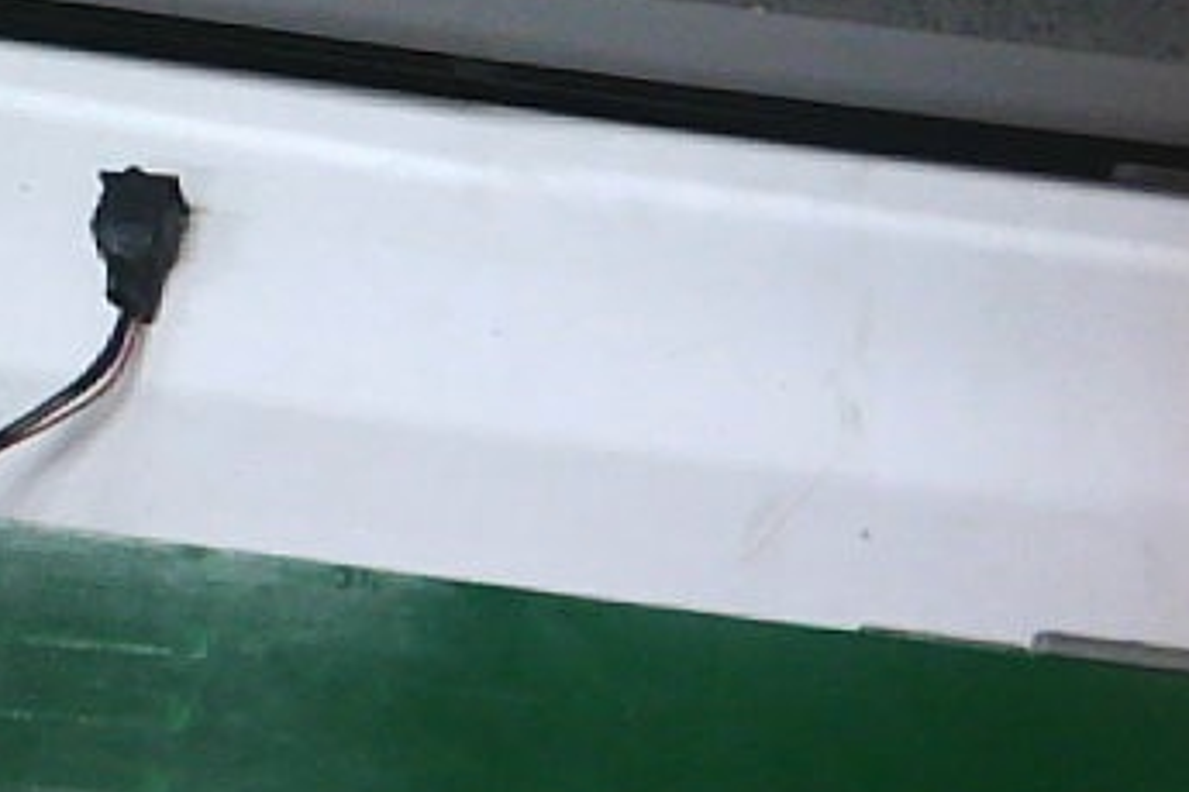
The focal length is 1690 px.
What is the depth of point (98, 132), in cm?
46.6
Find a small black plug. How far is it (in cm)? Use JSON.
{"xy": [136, 225], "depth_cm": 43.7}
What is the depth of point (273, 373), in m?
0.431
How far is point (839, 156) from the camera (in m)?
0.460
